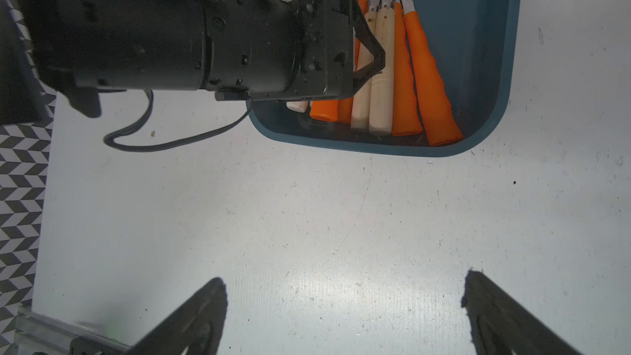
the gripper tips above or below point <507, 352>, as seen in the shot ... above
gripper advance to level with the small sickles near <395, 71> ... 20.3cm
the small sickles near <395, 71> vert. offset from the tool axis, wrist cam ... up by 4.2cm
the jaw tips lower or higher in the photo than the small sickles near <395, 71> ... lower
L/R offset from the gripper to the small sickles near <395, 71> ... right by 7.5cm
